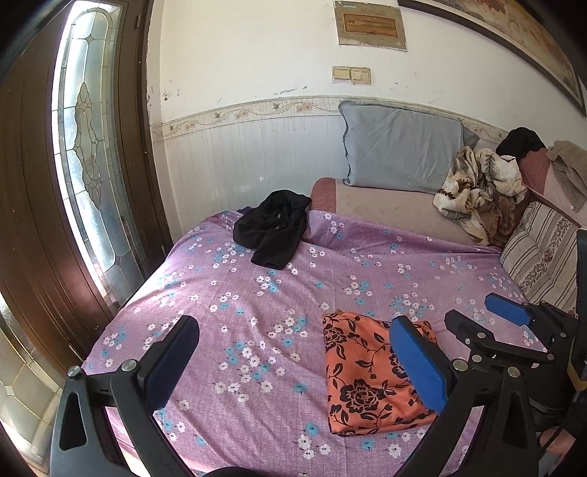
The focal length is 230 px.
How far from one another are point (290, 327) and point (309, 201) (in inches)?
20.68

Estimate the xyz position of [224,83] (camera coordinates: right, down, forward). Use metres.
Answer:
(-0.333, -0.824, 0.832)

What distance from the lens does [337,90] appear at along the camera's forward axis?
798mm

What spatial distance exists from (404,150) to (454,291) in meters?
0.58

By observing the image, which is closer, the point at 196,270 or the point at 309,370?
the point at 309,370

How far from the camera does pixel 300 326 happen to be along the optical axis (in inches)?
20.07

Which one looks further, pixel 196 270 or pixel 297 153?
pixel 297 153

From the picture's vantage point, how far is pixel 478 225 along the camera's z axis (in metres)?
0.68

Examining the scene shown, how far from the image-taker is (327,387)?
326 millimetres

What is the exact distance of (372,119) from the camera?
75.8 centimetres

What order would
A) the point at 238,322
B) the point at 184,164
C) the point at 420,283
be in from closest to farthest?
the point at 238,322, the point at 420,283, the point at 184,164

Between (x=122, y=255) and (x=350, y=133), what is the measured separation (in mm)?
1169

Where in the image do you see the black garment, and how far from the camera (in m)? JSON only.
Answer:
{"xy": [273, 229], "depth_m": 0.778}

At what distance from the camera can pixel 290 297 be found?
1.977ft

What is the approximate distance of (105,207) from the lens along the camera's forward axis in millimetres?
723

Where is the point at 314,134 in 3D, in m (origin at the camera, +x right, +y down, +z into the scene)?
(0.099, -0.536, 0.915)

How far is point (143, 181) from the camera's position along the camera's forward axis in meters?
0.94

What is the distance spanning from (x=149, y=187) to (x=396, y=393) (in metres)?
1.31
